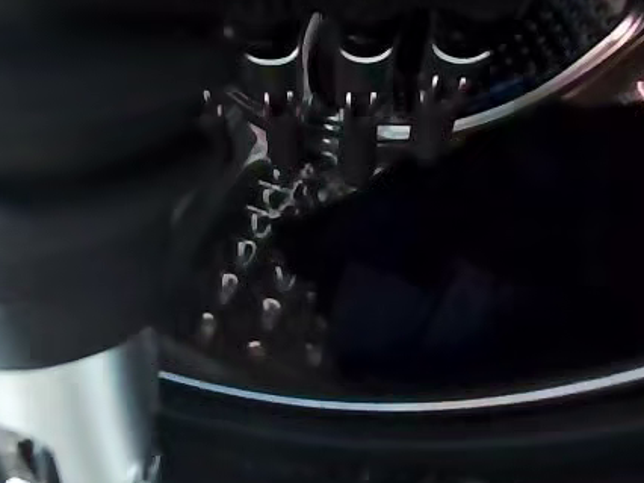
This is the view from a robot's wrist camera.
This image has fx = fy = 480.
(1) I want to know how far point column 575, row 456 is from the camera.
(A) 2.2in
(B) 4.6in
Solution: B
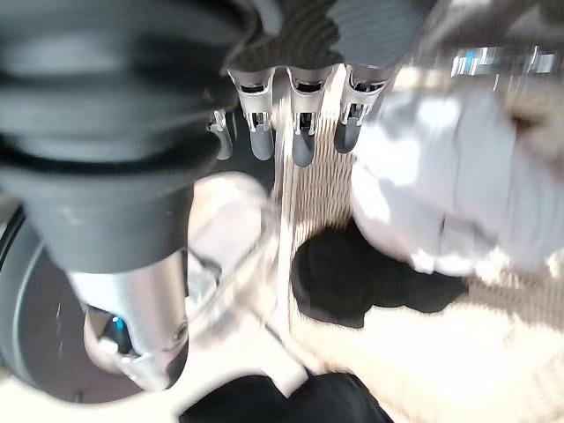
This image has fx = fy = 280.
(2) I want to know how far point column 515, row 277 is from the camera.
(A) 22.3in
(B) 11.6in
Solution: B
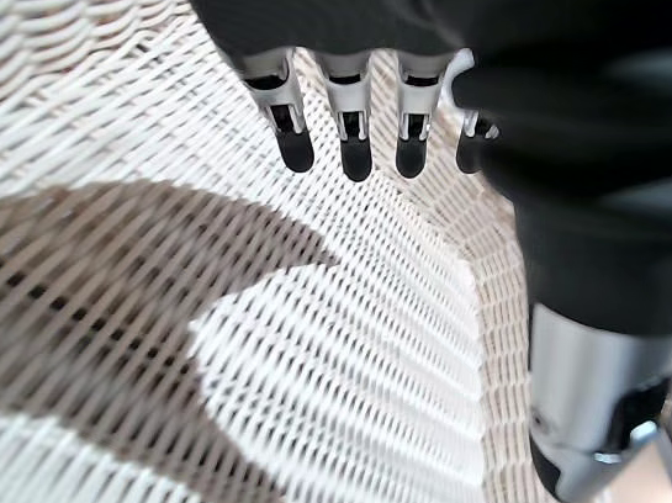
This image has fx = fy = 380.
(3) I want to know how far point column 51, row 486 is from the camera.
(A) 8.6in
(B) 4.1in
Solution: B
